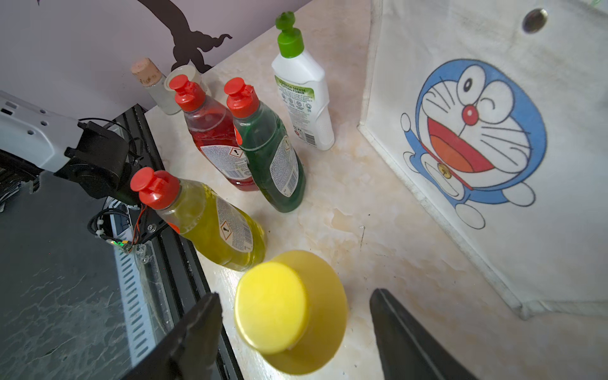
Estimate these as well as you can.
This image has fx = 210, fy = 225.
(1) Judging sizes from this photo as if everything were the same distance away, would you overestimate or underestimate the size of the smooth yellow cap at pixel (271, 302) relative to the white bottle at pixel (298, 72)?
A: overestimate
B: underestimate
Solution: A: overestimate
(2) Making a collage where they overlap and the real depth order is kept, which of the white bottle at pixel (298, 72) or the smooth yellow cap at pixel (271, 302) goes in front?
A: the smooth yellow cap
B: the white bottle
Solution: A: the smooth yellow cap
